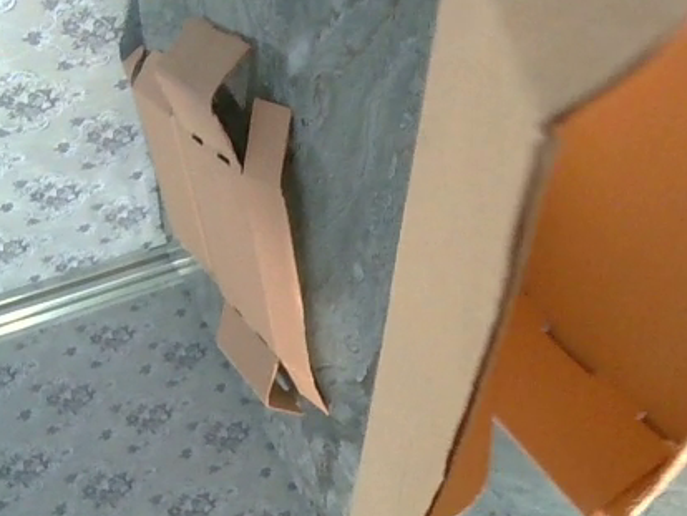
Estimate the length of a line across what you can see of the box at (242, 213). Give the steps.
True size ≈ 29.3 cm
Opposite edges: (188, 20), (298, 410)
Apparent size = √((298 - 188)² + (410 - 20)²) = 405 px
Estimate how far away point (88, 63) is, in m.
0.572
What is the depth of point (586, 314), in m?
0.208
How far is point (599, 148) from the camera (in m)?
0.182
